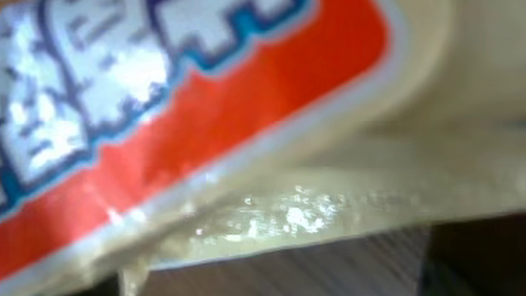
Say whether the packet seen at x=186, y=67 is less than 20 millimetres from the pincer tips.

no

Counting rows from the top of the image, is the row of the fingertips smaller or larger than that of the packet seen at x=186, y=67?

larger

